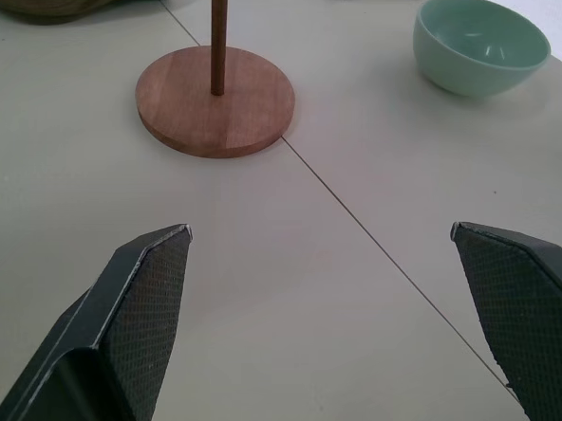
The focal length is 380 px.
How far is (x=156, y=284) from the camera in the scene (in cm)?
7.6

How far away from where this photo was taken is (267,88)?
0.353 metres

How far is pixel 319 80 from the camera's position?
0.399 meters

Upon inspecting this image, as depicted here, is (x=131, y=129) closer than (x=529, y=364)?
No

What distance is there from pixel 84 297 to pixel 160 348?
0.021 metres

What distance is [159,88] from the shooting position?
0.331 m

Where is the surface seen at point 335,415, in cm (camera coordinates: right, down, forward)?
(3.0, 11.4, 20.7)

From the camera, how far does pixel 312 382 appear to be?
0.708 feet

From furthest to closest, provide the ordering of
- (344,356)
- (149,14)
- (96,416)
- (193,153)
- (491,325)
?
(149,14) → (193,153) → (344,356) → (491,325) → (96,416)

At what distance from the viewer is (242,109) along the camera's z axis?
0.332 meters

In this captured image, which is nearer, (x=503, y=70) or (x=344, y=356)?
(x=344, y=356)

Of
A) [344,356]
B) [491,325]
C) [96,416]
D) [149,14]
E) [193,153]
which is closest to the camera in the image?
[96,416]

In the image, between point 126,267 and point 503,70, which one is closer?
point 126,267

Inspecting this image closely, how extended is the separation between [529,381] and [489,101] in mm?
422

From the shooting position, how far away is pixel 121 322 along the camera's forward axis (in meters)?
0.062

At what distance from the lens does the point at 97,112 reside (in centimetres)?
31.6

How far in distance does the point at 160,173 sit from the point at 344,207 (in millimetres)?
148

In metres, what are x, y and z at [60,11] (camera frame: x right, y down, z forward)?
(-0.214, -0.193, 0.355)

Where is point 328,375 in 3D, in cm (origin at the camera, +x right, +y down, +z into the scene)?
(2.8, 9.8, 22.0)

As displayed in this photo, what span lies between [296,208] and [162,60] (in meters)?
0.198

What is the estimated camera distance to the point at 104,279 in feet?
0.221

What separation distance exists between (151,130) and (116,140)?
30mm
